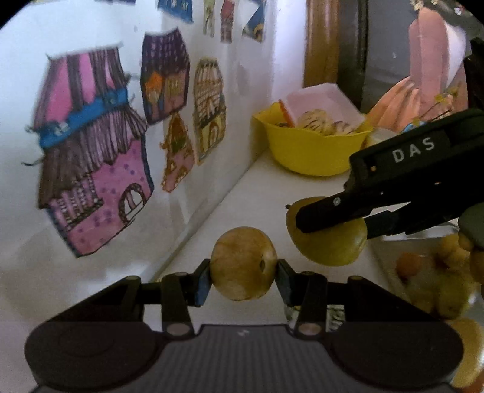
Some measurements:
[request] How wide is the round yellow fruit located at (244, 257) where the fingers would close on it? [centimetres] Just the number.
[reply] 4.0
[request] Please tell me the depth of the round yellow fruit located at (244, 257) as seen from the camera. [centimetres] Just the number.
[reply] 12.8
